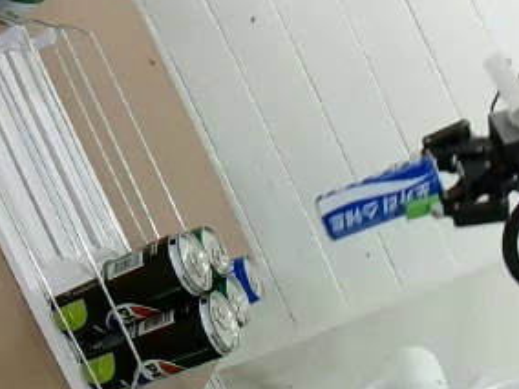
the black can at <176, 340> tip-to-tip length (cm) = 14.0
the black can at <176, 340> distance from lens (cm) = 53.6
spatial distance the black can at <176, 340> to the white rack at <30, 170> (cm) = 22.7
